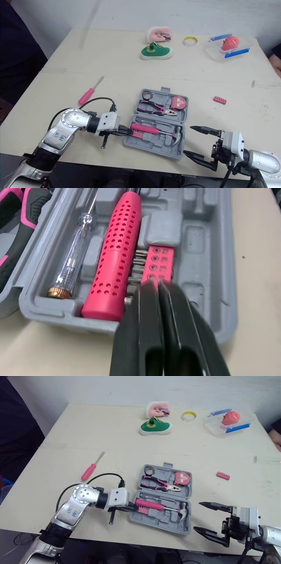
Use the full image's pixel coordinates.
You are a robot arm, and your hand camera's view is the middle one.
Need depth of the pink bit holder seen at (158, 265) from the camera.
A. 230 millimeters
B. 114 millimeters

B. 114 millimeters

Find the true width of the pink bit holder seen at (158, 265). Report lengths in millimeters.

17 millimeters.

